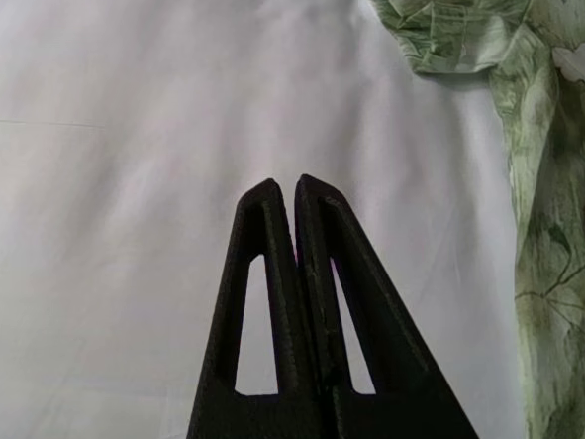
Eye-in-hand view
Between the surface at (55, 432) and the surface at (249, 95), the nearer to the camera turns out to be the surface at (55, 432).
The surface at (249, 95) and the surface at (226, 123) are 3 centimetres apart.
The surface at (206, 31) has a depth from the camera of 40 centimetres.
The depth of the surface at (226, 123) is 35 centimetres.
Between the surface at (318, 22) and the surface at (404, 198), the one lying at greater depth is the surface at (318, 22).
